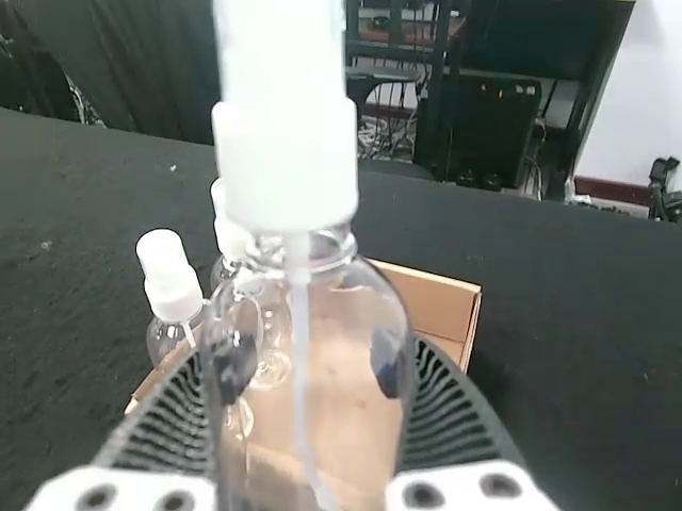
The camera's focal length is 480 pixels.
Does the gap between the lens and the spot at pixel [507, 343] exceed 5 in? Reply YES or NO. YES
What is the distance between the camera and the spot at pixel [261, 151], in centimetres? Approx. 8 cm
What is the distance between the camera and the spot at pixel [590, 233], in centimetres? Approx. 39 cm
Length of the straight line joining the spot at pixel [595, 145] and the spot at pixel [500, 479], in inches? Approx. 73 in
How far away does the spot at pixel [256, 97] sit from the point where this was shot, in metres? Approx. 0.08 m
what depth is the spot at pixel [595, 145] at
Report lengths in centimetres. Approx. 167 cm
